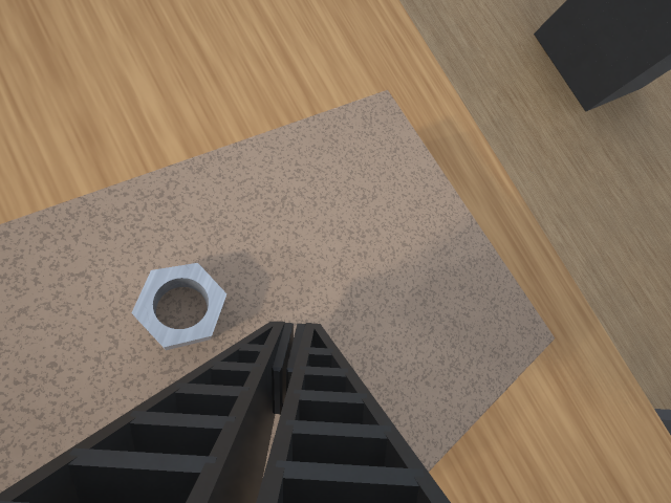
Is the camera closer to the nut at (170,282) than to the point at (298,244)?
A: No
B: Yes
B: Yes
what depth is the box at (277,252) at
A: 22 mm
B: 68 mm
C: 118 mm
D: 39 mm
C: 118 mm
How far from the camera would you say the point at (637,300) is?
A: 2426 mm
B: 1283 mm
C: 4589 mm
B: 1283 mm
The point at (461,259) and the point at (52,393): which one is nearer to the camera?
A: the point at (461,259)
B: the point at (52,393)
B: the point at (52,393)
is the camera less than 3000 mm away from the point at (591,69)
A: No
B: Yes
B: Yes
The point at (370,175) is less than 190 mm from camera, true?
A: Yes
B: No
A: Yes
